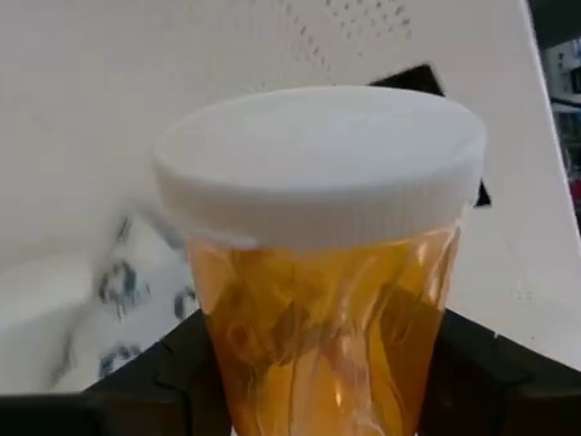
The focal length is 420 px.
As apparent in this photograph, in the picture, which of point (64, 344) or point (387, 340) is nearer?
point (387, 340)

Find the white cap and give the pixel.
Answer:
(319, 157)

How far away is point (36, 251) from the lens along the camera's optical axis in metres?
0.194

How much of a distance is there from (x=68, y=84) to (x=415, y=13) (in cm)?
17.2

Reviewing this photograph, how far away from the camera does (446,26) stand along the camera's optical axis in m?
0.133

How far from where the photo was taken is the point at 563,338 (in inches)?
8.52

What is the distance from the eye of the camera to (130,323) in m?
0.216

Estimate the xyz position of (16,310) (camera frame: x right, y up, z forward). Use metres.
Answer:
(-0.128, -0.043, 0.186)

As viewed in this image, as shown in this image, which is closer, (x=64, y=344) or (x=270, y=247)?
(x=270, y=247)

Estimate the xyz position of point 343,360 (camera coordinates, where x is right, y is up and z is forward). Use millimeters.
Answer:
(8, -21, 63)

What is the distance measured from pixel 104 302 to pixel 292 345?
0.182m

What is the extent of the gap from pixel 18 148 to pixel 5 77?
33 millimetres

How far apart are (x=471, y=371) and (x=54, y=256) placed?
198 mm

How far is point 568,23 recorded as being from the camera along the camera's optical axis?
1.185 feet

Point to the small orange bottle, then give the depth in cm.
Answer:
(321, 337), 6.1 cm

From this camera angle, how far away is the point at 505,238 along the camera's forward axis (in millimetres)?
192

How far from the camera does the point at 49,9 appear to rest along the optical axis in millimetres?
206

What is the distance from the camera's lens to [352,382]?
0.064 meters

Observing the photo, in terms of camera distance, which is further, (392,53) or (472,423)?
(392,53)
